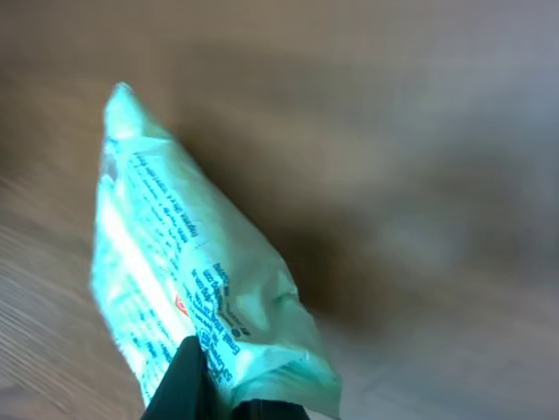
**Question:** Which has the lower depth value, the spot at pixel <218, 322> or the spot at pixel <407, 402>?
**Answer:** It's the spot at pixel <218, 322>.

**Question:** Which has the lower depth value, the spot at pixel <394, 340> or the spot at pixel <17, 246>?
**Answer:** It's the spot at pixel <394, 340>.

**Question:** Which has the lower depth value, the spot at pixel <437, 212> or the spot at pixel <21, 280>?
**Answer:** It's the spot at pixel <437, 212>.

**Question:** Find the distance between the spot at pixel <539, 300> and the camera.
**Answer:** Around 12.1 centimetres.

**Question:** what's the real distance the spot at pixel <539, 300> to the spot at pixel <394, 340>
**Answer:** ~4.0 centimetres

